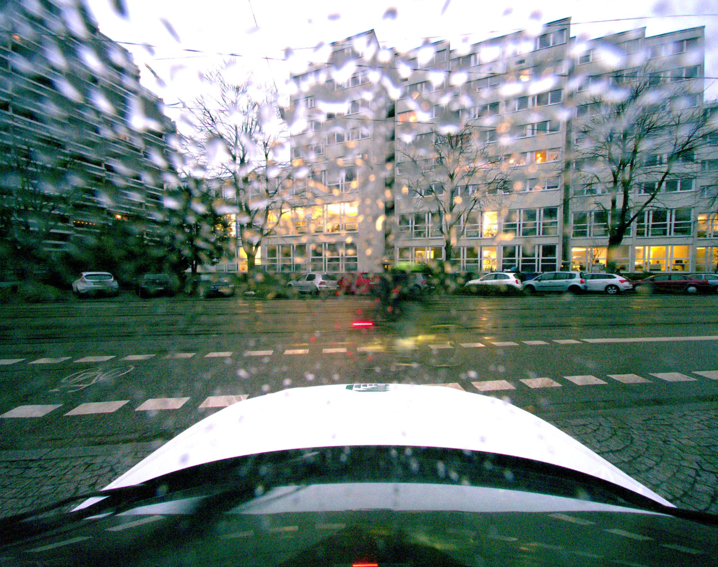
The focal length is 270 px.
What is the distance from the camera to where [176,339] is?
593 centimetres

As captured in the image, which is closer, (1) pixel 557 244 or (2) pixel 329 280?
(2) pixel 329 280

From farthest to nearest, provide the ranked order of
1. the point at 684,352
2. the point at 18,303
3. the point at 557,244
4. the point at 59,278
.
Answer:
the point at 557,244 → the point at 59,278 → the point at 18,303 → the point at 684,352

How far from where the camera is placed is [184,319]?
27.8 ft

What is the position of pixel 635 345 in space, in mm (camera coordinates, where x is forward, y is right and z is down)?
(5301, 5358, 1244)

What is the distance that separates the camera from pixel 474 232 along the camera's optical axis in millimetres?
29730

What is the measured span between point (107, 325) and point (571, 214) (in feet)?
125

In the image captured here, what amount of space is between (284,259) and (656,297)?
30623mm

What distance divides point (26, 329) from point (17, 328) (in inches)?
26.6

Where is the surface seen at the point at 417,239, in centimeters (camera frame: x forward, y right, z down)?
(2996, 599, -465)

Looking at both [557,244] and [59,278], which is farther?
[557,244]

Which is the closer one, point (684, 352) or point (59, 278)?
point (684, 352)

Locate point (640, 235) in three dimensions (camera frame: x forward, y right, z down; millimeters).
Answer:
(29100, 29903, -5005)

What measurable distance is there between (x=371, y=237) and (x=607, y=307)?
65.0 ft

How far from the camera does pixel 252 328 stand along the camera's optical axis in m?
6.95

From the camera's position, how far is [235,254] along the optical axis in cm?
3014

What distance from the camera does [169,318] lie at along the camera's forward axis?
329 inches

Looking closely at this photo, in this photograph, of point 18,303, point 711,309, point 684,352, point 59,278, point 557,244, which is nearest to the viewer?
point 684,352

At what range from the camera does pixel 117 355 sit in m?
5.00

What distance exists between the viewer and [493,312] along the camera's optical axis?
9575 mm

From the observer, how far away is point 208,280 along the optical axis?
15090 millimetres

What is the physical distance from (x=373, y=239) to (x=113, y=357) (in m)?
24.6

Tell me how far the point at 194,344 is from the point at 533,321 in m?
8.90
